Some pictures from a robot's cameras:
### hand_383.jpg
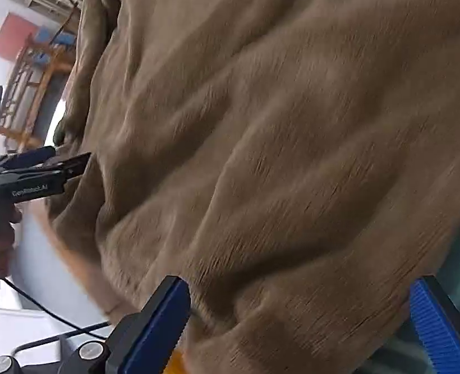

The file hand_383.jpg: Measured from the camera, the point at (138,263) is 0.223 metres away.
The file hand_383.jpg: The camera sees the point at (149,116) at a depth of 0.240 metres.
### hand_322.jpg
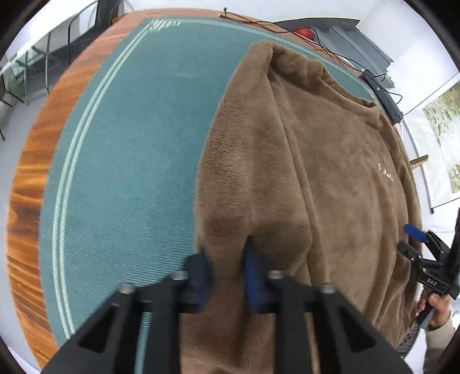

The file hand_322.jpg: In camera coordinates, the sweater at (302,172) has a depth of 0.163 metres.
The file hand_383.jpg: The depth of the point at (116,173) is 0.248 metres.
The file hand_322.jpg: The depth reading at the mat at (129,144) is 0.146 metres.
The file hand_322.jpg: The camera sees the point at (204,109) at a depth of 0.175 metres.
